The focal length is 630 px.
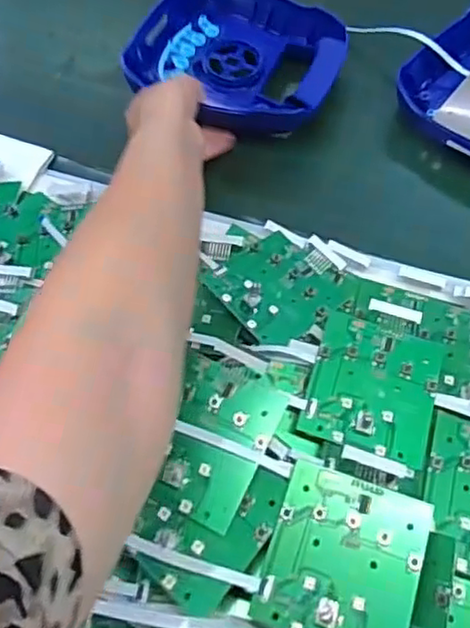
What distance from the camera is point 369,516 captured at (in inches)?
13.55

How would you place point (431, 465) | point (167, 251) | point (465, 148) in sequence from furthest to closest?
point (465, 148) → point (431, 465) → point (167, 251)

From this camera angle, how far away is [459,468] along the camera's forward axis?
14.62 inches

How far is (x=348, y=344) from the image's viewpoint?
0.40 m

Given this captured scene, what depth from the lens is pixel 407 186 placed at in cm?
53.4

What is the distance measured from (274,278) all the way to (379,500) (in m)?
0.16

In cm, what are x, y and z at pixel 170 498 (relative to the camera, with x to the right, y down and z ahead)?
(-3.4, 9.7, 35.9)

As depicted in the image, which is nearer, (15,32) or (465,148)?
(465,148)

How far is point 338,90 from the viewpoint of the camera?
1.908 ft

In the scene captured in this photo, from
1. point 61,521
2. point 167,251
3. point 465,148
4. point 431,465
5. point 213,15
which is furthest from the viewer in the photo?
point 213,15

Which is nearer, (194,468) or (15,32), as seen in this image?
(194,468)

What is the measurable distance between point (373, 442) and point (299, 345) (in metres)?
0.07

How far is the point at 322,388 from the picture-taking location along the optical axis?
1.289 ft

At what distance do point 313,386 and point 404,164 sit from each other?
0.24m

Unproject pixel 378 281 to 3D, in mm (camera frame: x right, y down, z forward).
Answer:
(105, -25, 455)

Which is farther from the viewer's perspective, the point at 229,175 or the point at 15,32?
the point at 15,32

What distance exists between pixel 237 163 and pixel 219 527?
292mm

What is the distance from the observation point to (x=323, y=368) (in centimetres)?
39.8

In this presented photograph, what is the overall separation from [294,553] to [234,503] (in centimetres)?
4.0

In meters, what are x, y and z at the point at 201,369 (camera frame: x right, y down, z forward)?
(-0.019, 0.031, 0.383)

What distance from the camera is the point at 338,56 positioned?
53.4 cm

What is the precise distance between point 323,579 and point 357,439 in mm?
78

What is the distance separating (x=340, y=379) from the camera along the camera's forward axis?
394mm
